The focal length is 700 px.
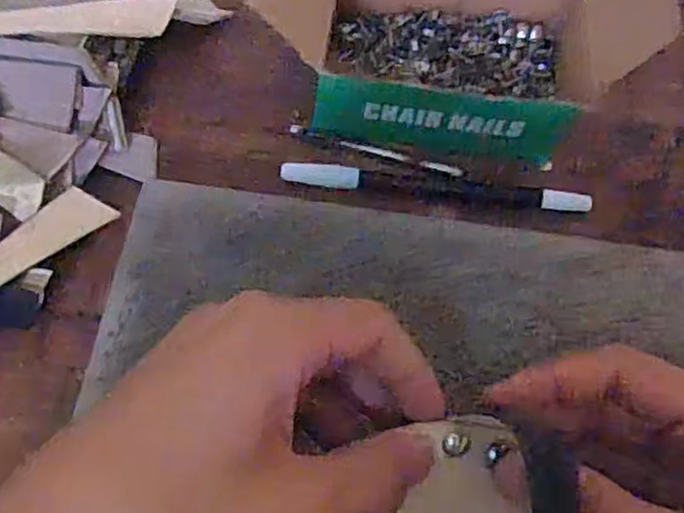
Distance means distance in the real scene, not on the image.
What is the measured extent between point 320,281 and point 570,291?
0.11 m

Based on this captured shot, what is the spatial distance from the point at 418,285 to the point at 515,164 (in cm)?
8.1

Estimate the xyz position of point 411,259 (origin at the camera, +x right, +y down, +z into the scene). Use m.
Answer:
(0.030, 0.001, 0.315)

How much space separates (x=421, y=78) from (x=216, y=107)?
0.10 metres

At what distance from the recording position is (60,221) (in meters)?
0.31

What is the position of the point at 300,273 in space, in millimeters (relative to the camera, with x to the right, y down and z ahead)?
(-18, 7, 301)

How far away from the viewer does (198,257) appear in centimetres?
30.4

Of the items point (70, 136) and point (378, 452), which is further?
point (70, 136)

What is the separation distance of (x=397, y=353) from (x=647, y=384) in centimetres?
8.0

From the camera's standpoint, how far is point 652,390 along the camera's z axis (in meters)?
0.22

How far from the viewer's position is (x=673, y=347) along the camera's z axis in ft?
0.99

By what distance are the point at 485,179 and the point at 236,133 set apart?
12.4 cm

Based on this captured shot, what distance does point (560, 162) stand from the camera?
13.55 inches

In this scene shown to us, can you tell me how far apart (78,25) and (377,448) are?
24.9 centimetres

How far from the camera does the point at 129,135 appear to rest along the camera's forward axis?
1.098ft

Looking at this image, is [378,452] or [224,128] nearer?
[378,452]

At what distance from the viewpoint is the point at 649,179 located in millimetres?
347

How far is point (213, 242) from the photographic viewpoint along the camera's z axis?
30.8 centimetres

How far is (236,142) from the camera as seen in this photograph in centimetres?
34.4

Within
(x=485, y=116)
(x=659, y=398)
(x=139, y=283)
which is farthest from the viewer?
(x=485, y=116)

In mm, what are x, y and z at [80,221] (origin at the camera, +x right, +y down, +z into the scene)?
(-119, -16, 310)

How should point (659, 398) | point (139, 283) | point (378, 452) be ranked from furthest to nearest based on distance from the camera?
point (139, 283)
point (659, 398)
point (378, 452)
